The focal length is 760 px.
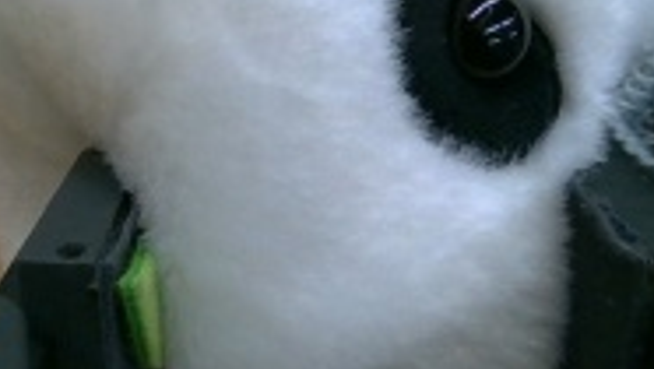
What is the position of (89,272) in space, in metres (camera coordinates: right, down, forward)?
(-0.023, 0.009, 0.073)

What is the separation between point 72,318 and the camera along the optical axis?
74mm

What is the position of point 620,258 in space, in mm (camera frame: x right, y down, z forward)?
(28, 7, 76)

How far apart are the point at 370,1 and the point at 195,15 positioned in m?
0.021

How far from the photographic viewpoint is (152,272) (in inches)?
3.25

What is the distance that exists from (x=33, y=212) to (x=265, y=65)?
5.1 cm

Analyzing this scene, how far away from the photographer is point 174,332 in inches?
3.33

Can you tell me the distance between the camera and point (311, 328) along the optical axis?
0.080 metres

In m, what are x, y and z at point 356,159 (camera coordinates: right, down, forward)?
(0.003, -0.003, 0.091)

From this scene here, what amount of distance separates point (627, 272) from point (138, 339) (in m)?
0.050

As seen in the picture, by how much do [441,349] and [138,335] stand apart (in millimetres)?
35

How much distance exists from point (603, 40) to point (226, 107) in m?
0.041

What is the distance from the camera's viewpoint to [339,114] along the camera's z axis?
0.294 ft

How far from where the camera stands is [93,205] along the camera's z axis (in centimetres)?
8.4

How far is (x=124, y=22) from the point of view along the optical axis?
0.089 metres

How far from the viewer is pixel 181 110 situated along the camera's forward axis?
0.080 meters

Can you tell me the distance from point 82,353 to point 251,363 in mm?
18

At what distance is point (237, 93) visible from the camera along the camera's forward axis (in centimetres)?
8.9
